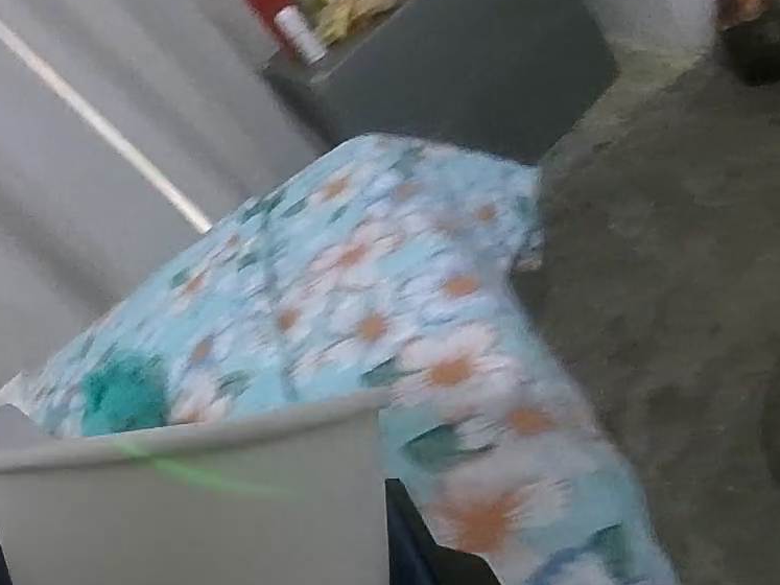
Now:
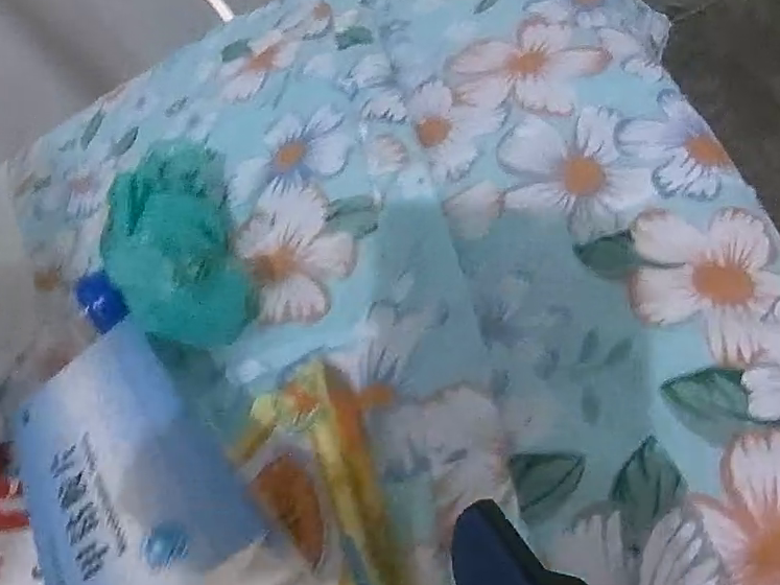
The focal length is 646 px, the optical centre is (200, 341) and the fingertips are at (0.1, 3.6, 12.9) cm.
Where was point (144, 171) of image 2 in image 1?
[101, 372]
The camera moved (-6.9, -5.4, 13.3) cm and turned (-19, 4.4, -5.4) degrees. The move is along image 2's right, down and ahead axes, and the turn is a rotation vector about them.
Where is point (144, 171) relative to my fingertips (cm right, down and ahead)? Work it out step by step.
Same point in image 1: (101, 372)
Lens distortion: small
Corrected for the turn = (101, 372) rotated by (19, -4.4, 5.4) degrees = (52, 139)
Disparity in x = 52 - 144 = -92 px
Pixels from centre = 52 - 200 = -148 px
Depth = (focal length · move right - pixels from centre · move ahead) / disparity = (646 · (-6.9) - (-148) · 13.3) / (-92) = (-4457.4 - (-1968.4)) / (-92) = -2489 / (-92) = 27.1 cm
Right of the camera ≈ -2.4 cm
Down from the camera ≈ -7.3 cm
From the fingertips = (right, down, depth) - fingertips = (-2.4, -7.3, 27.1) - (0.1, 3.6, 12.9) = (-2.5, -10.9, 14.2) cm
If I closed now, would that point be between the fingertips? no
